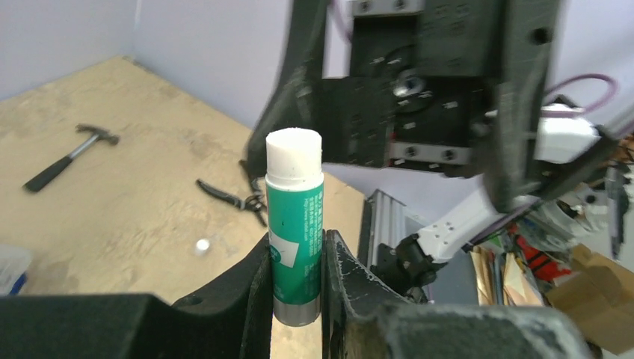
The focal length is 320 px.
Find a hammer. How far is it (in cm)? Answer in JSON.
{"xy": [38, 182], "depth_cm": 46.7}
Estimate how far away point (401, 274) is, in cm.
64.5
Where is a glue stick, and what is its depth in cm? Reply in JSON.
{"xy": [294, 177], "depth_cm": 9.8}
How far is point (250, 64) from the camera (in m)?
0.769
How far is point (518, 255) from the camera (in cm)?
100.0
